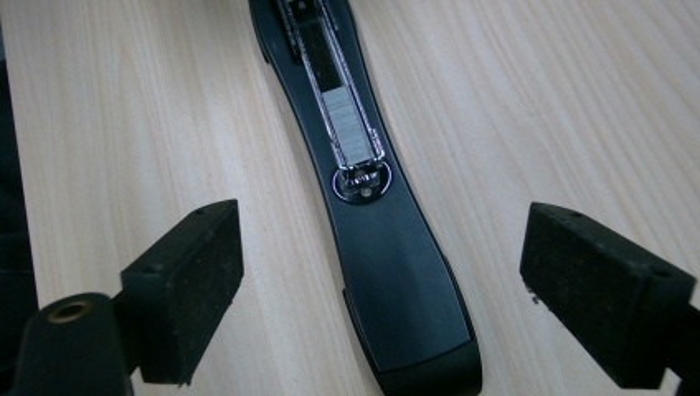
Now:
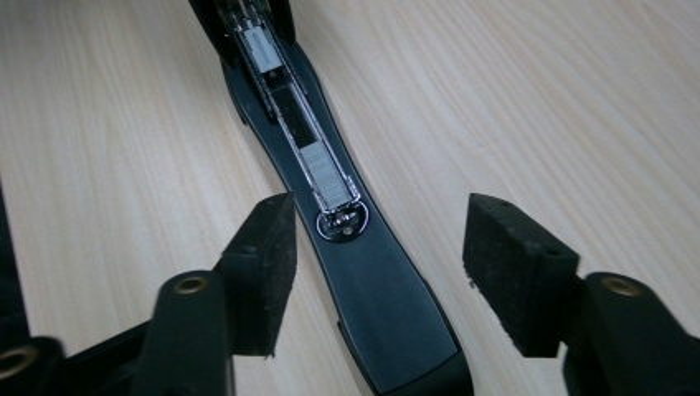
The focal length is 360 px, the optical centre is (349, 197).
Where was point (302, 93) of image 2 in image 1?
[332, 28]
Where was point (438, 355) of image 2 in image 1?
[448, 341]
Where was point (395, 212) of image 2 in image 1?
[421, 178]
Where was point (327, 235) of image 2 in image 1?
[343, 194]
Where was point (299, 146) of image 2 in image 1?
[322, 89]
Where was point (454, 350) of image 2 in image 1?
[467, 338]
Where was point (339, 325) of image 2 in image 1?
[344, 294]
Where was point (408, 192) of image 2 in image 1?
[439, 158]
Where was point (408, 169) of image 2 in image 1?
[443, 132]
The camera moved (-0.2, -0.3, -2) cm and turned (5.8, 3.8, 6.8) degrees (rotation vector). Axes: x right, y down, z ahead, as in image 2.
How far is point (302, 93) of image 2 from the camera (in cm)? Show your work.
In image 1: (332, 28)
Lens distortion: small
With the camera's turn undone = (332, 28) rotated by (-5.8, -3.8, -6.8) degrees = (292, 74)
Disparity in y = 74 - 93 = -19 px
Pixels from centre = 74 - 197 = -123 px
Depth = (focal length * move down - pixels from centre * move ahead) / disparity = (360 * (-0.3) - (-123) * (-2)) / (-19) = (-108 - 246) / (-19) = -354 / (-19) = 18.6 cm
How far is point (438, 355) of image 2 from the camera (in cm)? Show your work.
In image 1: (448, 341)
Lens distortion: small
With the camera's turn undone = (448, 341) rotated by (-5.8, -3.8, -6.8) degrees = (446, 370)
Disparity in y = 370 - 355 = 15 px
Pixels from centre = 370 - 197 = 173 px
Depth = (focal length * move down - pixels from centre * move ahead) / disparity = (360 * (-0.3) - 173 * (-2)) / 15 = (-108 - (-346)) / 15 = 238 / 15 = 15.9 cm
